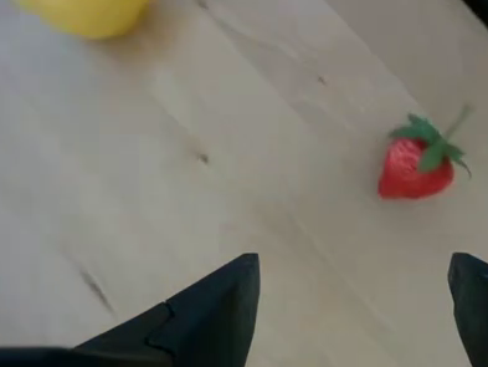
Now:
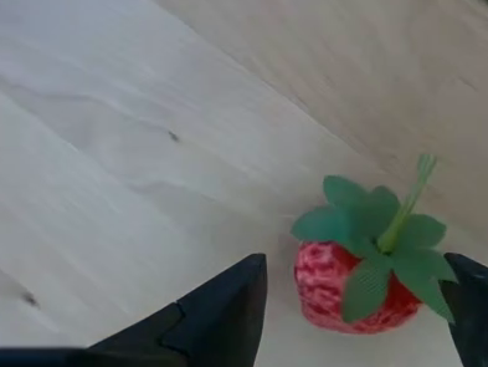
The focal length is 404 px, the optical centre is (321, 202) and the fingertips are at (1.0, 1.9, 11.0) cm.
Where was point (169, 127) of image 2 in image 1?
[320, 74]
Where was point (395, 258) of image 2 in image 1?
[447, 146]
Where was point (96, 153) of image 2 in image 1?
[273, 81]
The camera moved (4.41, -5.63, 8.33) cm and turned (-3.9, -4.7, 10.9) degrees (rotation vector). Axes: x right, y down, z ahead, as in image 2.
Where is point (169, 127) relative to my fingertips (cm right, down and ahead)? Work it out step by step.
Same point in image 1: (320, 74)
Lens distortion: small
Without the rotation = (320, 74) rotated by (3.9, 4.7, -10.9) degrees = (326, 42)
Parallax in x = 326 − 169 = 157 px
Pixels from centre = 326 − 321 = 5 px
Depth = (focal length × move right − pixels from centre × move ahead) ÷ parallax = (404 × 4.41 − 5 × 8.33) ÷ 157 = (1781.64 − 41.65) ÷ 157 = 1739.99 ÷ 157 = 11.1 cm
Right of the camera = (x − centre x) × depth ÷ focal length = (169 − 321) × 11.1 ÷ 404 = -4.2 cm
Down from the camera = (y − centre y) × depth ÷ focal length = (127 − 202) × 11.1 ÷ 404 = -2.1 cm
Offset = (right, down, depth) − fingertips = (-4.2, -2.1, 11.1) − (1.0, 1.9, 11.0) = (-5.2, -4.0, 0.1) cm
Would closing now pinch that exact spot? no
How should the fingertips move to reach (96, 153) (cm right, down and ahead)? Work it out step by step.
Same point in image 1: (273, 81)
Lens distortion: small
Without the rotation = (273, 81) rotated by (3.9, 4.7, -10.9) degrees = (281, 60)
Parallax in x = 281 − 96 = 185 px
Pixels from centre = 281 − 321 = -40 px
Depth = (focal length × move right − pixels from centre × move ahead) ÷ parallax = (404 × 4.41 − (-40) × 8.33) ÷ 185 = (1781.64 − (-333.2)) ÷ 185 = 2114.84 ÷ 185 = 11.4 cm
Right of the camera = (x − centre x) × depth ÷ focal length = (96 − 321) × 11.4 ÷ 404 = -6.3 cm
Down from the camera = (y − centre y) × depth ÷ focal length = (153 − 202) × 11.4 ÷ 404 = -1.4 cm
Offset = (right, down, depth) − fingertips = (-6.3, -1.4, 11.4) − (1.0, 1.9, 11.0) = (-7.3, -3.3, 0.4) cm
Would closing now pinch that exact spot? no
